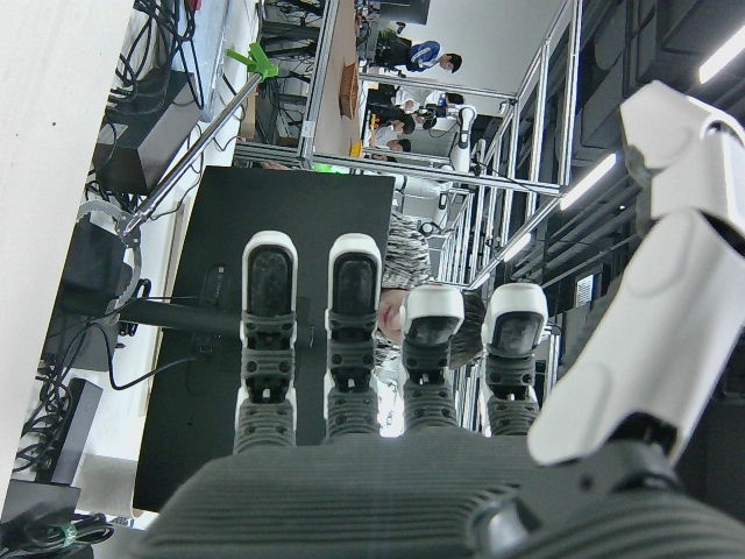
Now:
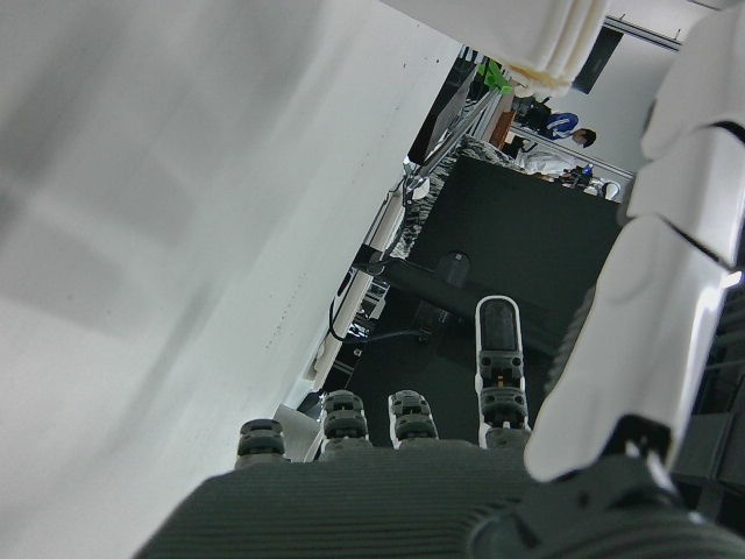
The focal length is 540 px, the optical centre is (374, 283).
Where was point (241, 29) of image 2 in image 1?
out of view
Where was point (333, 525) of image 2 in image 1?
on the gripper
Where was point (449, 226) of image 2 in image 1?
[207, 241]
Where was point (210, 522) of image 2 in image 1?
on the gripper
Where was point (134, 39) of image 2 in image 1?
out of view
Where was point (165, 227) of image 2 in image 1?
out of view
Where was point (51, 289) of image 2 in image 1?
out of view
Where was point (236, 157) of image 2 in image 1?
out of view
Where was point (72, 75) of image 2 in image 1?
out of view
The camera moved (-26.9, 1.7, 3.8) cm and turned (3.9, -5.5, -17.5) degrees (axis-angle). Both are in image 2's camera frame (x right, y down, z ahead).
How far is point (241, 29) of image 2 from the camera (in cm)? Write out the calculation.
In image 1: out of view, so can't triangulate
Depth by eye ≈ 20.0 cm
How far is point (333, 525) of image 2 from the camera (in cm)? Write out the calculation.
In image 1: it moves with the camera, so can't triangulate
Depth by eye ≈ 8.8 cm
